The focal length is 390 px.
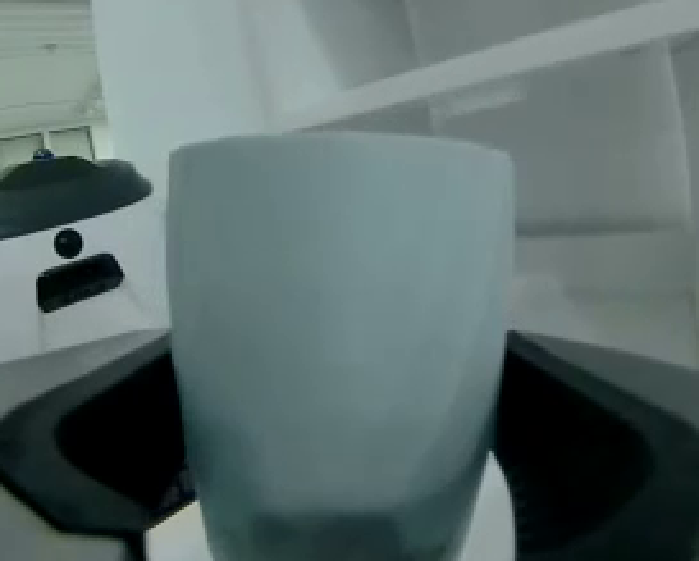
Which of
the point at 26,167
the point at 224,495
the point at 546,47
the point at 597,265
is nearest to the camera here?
the point at 224,495

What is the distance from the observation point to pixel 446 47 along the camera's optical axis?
372 millimetres

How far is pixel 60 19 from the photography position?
214.2 centimetres

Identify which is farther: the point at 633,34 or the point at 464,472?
the point at 633,34

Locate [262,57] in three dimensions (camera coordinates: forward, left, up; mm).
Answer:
(242, 64, 158)

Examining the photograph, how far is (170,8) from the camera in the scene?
70.0 centimetres

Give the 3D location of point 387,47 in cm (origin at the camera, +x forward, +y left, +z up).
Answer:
(34.3, -4.3, 23.3)

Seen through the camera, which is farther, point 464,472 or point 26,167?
point 26,167

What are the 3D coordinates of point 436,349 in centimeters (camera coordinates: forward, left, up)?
(6.6, -1.4, -1.2)

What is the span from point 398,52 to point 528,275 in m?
0.29

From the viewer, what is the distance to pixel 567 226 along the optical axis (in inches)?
15.33

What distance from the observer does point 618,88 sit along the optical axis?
29.6 centimetres

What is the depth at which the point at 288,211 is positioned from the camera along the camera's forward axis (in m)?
0.06

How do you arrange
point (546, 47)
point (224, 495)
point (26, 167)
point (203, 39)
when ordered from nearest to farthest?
point (224, 495), point (546, 47), point (26, 167), point (203, 39)

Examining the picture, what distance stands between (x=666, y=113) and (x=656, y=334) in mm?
195

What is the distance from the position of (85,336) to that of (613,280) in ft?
2.66

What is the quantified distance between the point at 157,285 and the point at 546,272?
70.8cm

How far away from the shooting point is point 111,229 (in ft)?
2.25

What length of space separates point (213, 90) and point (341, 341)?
78.7 centimetres

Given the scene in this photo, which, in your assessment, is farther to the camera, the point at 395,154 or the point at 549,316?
the point at 549,316

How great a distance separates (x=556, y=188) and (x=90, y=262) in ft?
2.50

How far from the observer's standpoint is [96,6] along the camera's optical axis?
105.7cm

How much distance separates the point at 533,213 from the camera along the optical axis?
15.99 inches
